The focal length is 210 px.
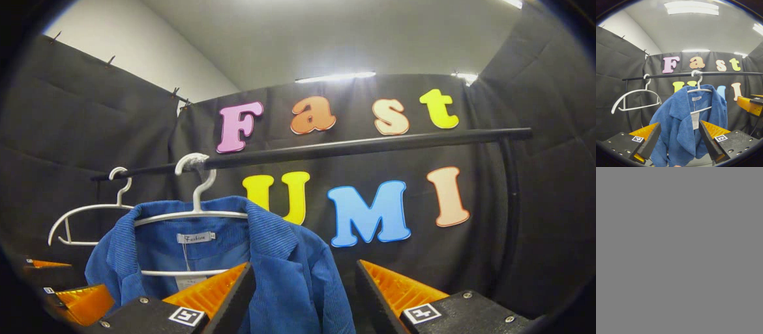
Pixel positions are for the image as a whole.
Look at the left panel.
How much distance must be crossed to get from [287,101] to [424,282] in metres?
1.215

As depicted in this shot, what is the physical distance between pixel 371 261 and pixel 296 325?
25.73 inches

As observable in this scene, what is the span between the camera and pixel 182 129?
1102 mm

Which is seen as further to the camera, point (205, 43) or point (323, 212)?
point (205, 43)

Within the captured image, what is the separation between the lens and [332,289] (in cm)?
27.0

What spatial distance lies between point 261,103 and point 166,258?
3.333ft

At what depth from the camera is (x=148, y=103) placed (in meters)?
0.943

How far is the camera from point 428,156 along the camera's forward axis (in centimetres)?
82.3

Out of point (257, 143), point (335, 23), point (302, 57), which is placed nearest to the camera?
point (257, 143)

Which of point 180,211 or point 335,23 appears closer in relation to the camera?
point 180,211

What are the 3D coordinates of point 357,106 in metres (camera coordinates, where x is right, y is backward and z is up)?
(0.295, -0.975, 0.342)

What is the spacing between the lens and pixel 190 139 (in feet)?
3.485

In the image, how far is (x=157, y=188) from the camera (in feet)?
2.995

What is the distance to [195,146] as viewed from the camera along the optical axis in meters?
1.042

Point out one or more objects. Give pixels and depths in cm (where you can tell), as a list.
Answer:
- empty hanger (81, 217)
- jacket (284, 295): 22.8 cm

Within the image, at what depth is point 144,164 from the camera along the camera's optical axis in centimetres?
87.5

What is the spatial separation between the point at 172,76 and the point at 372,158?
1.763 meters

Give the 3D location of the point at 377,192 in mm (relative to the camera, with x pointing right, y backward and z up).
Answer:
(337, -834, -123)
